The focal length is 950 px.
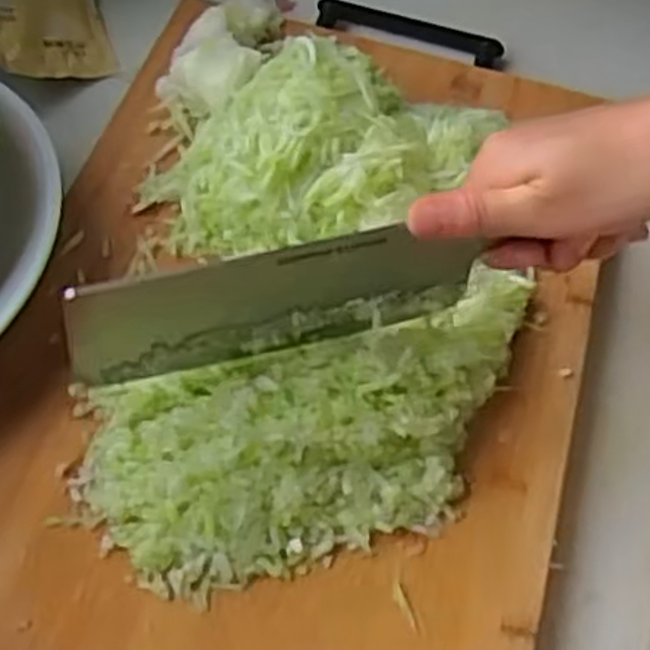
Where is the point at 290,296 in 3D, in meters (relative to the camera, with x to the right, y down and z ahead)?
(-0.015, -0.013, 0.411)

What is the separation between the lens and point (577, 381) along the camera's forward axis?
48.6 cm

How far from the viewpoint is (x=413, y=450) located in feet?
1.461

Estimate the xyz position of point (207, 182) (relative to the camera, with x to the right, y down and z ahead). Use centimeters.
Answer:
(-6.4, -7.8, 50.9)

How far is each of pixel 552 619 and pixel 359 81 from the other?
0.915 ft

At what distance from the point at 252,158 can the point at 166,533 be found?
0.192 m

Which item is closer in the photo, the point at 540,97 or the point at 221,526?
the point at 221,526

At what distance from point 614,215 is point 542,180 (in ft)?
0.103

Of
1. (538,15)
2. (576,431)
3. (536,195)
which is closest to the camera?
(536,195)

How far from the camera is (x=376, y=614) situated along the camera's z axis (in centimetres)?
43.4

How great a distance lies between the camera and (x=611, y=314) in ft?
1.687

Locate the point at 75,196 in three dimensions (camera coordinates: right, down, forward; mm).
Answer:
(-141, -73, 529)

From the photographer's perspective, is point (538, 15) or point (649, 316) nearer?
point (649, 316)

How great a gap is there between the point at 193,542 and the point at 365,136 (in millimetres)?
217

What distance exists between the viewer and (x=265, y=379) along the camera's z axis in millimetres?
434

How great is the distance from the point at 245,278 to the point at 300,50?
0.180 meters

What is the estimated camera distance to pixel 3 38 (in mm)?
567

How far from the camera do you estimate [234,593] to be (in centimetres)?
43.2

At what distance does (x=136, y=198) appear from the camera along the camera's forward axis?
526 mm

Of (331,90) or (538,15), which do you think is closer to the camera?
(331,90)

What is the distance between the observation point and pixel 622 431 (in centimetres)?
49.3

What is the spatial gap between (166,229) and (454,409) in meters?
0.186

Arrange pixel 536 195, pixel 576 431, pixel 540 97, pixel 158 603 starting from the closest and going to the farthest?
pixel 536 195 → pixel 158 603 → pixel 576 431 → pixel 540 97
